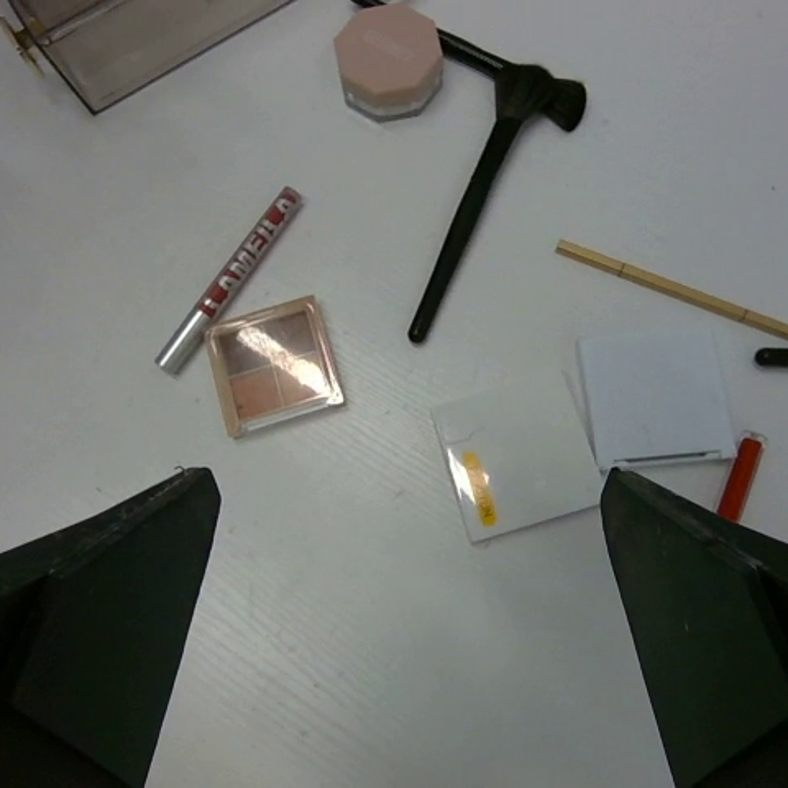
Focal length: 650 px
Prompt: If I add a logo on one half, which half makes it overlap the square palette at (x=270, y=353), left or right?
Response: left

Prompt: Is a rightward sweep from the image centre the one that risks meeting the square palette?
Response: no

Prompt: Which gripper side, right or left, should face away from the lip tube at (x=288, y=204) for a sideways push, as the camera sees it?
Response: right

